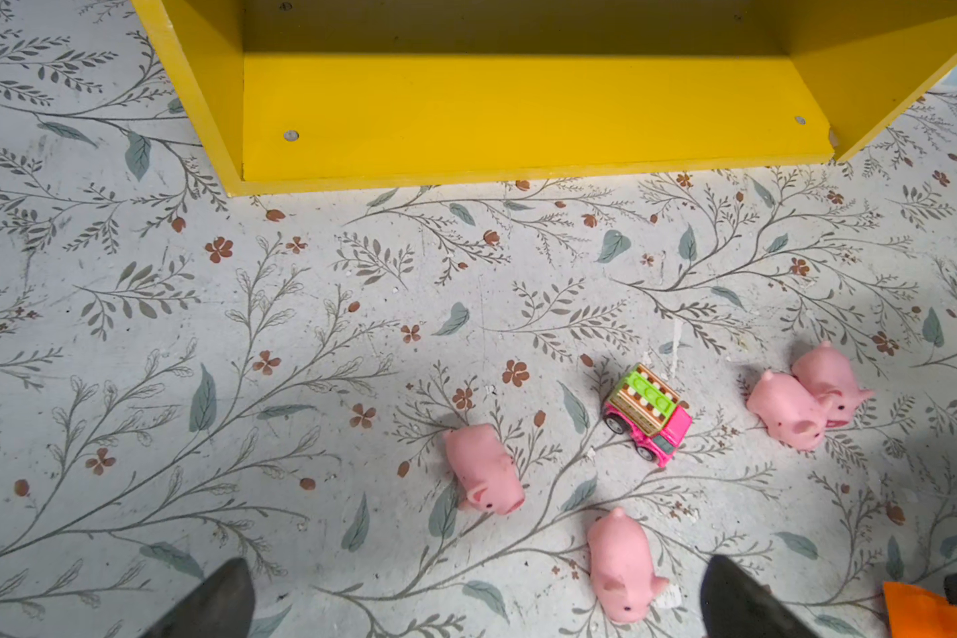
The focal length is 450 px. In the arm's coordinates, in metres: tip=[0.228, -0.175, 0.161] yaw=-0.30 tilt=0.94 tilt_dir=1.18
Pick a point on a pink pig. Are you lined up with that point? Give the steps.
Pink pig: at (625, 583)
Going straight down, the gripper lands at: (431, 578)
Offset right in the image ~ 0.091 m
Offset up in the image ~ -0.002 m
Image right, in the arm's axes = (cos(yaw), sin(yaw)) = (cos(-0.30), sin(-0.30)) = (0.955, -0.296)
Image up, in the arm's axes = (-sin(yaw), cos(yaw)) = (0.296, 0.955)
Move = offset right * image right + offset up * image up = 0.091 * (0.955, -0.296) + (-0.002) * (0.296, 0.955) = (0.086, -0.029) m
New position = tip + move = (0.228, -0.175) + (0.086, -0.029) = (0.314, -0.204) m
Distance to move = sqrt(0.086**2 + (-0.029)**2) = 0.091 m
Lined up (within 0.02 m)? 0.091 >= 0.02, so no
